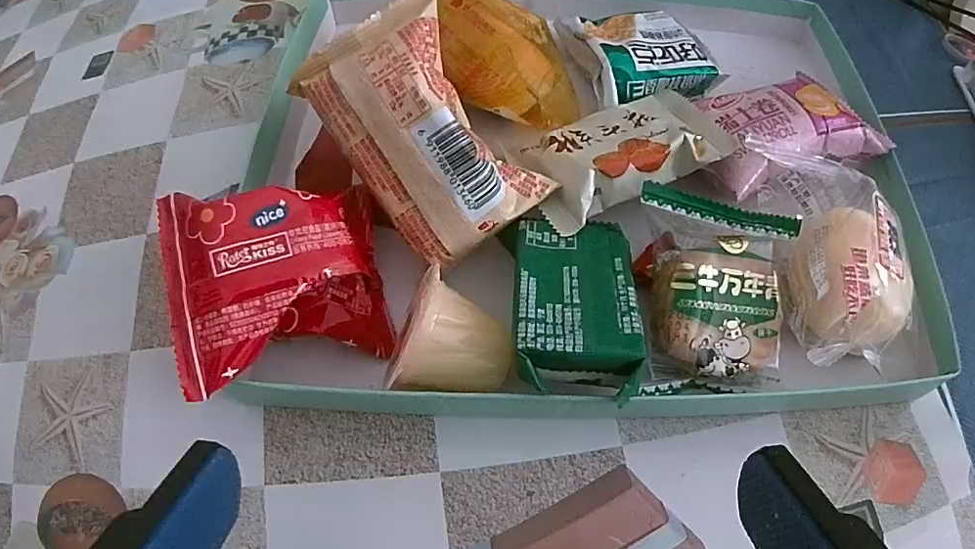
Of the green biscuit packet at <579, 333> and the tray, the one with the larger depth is the tray.
